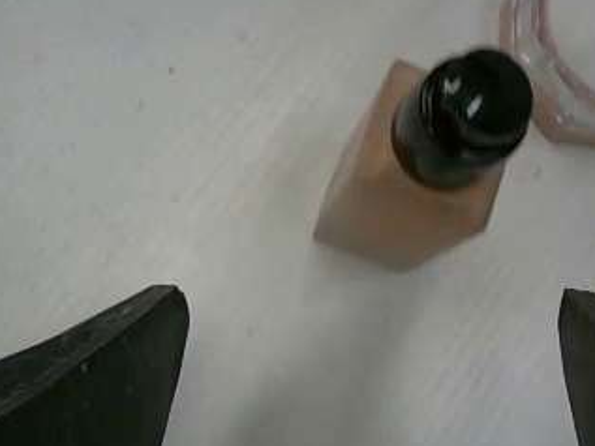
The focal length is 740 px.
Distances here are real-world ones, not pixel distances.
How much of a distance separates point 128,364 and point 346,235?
3.39 inches

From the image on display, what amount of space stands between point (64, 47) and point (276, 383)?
113mm

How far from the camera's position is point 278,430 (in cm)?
20.5

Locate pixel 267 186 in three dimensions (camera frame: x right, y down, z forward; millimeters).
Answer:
(-8, -11, 219)

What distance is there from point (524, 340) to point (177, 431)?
0.341 feet

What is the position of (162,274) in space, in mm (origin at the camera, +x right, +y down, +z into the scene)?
(-37, 14, 211)

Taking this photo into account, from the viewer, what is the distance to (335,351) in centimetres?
21.1

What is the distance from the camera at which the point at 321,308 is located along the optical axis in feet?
0.700

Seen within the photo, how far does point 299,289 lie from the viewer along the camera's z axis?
0.214 m

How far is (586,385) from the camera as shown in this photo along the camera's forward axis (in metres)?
0.124

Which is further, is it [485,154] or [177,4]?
[177,4]

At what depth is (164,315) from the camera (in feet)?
0.470

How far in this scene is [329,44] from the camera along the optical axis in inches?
9.07

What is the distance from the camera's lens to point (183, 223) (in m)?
0.214

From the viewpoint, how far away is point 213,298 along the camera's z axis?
0.211 m

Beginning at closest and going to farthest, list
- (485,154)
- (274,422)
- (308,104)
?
(485,154)
(274,422)
(308,104)

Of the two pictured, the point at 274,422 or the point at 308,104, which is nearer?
the point at 274,422

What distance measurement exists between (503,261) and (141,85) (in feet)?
0.394

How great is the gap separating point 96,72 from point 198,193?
1.80 inches

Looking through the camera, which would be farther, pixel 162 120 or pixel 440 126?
pixel 162 120

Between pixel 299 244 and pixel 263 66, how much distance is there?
5.6 centimetres

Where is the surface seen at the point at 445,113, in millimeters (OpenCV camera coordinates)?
(27, -20, 130)

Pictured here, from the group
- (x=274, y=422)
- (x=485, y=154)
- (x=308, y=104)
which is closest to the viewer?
(x=485, y=154)
